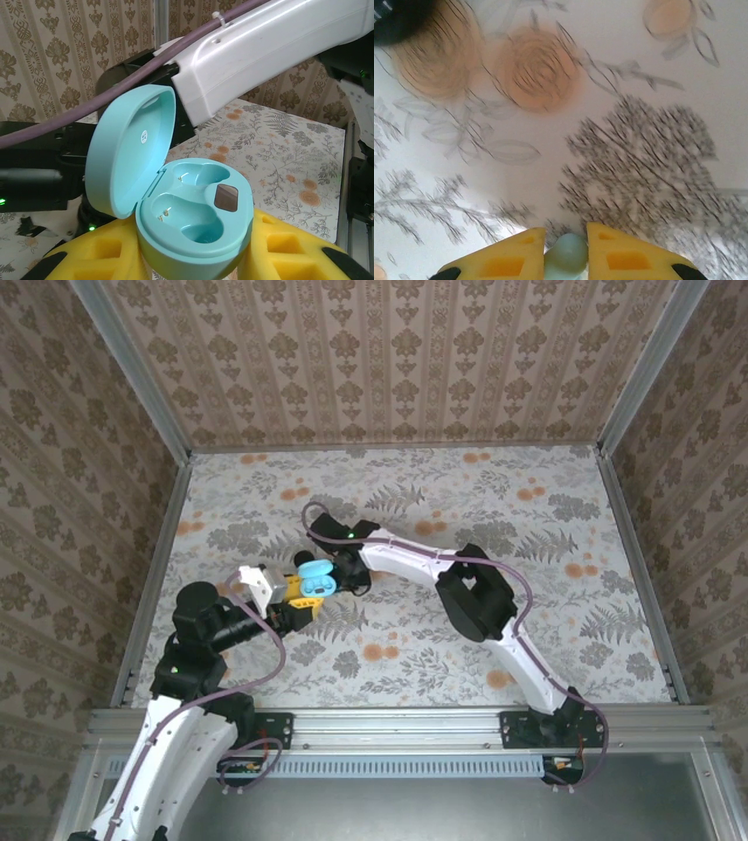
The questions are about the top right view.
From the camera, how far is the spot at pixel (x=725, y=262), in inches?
3.3
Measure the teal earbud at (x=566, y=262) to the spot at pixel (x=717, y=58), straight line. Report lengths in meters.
0.081
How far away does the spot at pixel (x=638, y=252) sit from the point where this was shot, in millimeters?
70
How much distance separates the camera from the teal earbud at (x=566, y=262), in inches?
3.5
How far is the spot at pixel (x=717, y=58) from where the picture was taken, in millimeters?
69
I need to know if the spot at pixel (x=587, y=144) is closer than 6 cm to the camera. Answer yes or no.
no
